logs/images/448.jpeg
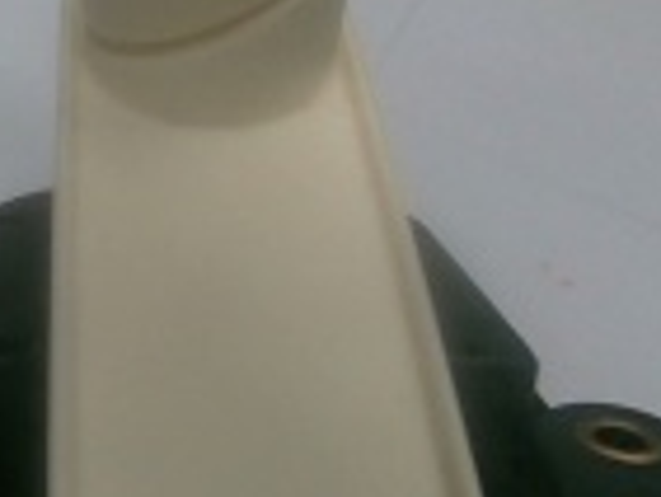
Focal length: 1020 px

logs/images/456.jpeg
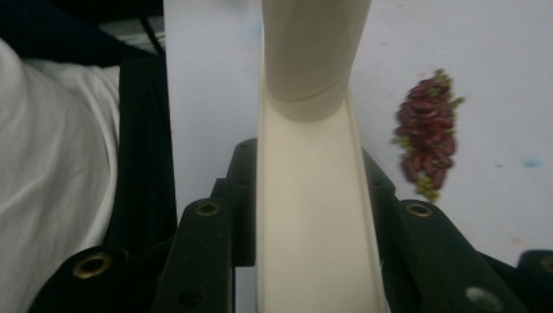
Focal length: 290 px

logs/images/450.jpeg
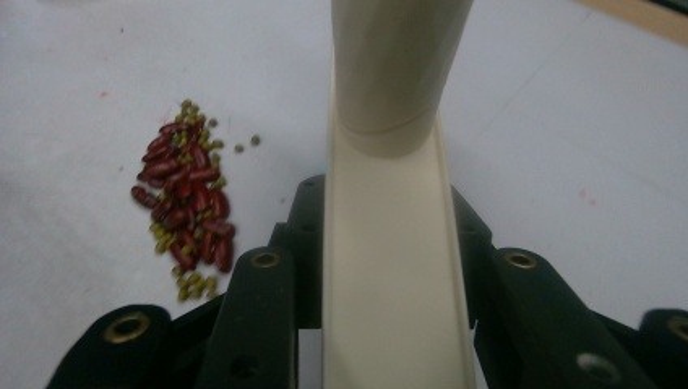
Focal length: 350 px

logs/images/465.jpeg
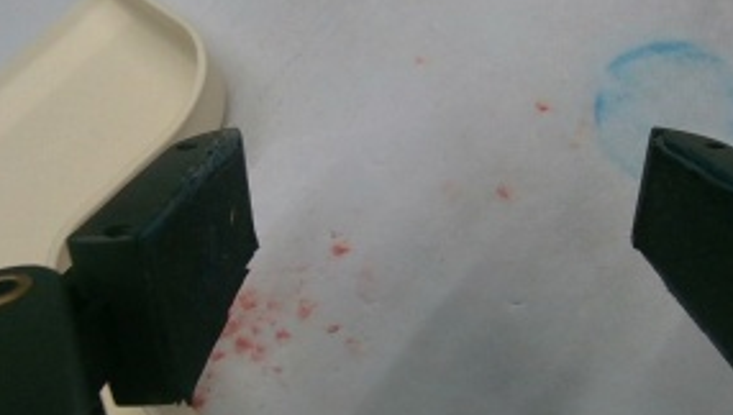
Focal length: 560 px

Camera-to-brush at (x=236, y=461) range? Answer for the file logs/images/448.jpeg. approximately 7.5cm
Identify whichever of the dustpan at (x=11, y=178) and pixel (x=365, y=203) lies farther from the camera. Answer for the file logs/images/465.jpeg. the dustpan at (x=11, y=178)
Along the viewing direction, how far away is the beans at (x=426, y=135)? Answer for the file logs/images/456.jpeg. approximately 19.8cm
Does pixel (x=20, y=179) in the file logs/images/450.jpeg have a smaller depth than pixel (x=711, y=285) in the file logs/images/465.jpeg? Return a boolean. false
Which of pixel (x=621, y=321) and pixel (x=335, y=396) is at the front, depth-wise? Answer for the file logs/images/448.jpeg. pixel (x=335, y=396)
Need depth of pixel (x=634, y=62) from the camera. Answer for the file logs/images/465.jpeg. approximately 15.3cm
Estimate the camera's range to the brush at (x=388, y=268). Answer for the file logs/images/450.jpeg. approximately 7.5cm
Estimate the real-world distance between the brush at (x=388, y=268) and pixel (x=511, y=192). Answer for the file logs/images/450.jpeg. approximately 13.2cm
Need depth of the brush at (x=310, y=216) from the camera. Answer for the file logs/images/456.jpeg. approximately 7.6cm
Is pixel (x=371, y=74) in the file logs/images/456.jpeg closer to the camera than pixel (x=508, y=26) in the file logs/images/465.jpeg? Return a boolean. false
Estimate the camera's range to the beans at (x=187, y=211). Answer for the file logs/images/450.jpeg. approximately 16.2cm
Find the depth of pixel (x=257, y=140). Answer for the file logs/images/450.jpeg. approximately 18.9cm
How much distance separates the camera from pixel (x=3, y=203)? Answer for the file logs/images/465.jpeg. approximately 18.4cm
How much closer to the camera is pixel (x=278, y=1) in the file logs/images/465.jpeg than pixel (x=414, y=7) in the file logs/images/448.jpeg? 13.1cm
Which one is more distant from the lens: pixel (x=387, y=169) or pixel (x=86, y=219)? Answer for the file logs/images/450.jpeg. pixel (x=86, y=219)
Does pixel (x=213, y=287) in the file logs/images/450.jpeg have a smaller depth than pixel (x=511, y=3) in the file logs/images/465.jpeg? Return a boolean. true
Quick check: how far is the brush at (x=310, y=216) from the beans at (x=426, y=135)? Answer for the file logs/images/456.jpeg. approximately 15.6cm
